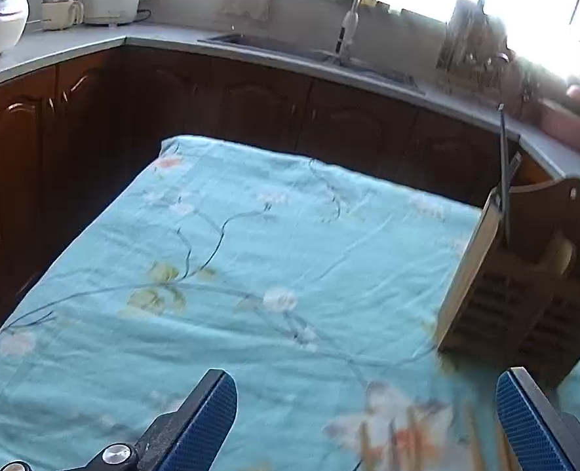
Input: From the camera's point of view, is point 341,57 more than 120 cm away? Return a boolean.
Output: true
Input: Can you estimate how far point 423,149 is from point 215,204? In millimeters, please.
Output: about 995 mm
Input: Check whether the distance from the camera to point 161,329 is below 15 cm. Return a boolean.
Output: false
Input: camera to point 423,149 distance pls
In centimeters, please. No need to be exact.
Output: about 129 cm
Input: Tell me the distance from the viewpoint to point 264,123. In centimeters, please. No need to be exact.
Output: about 134 cm
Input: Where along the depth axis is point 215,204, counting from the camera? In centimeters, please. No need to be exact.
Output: about 48 cm
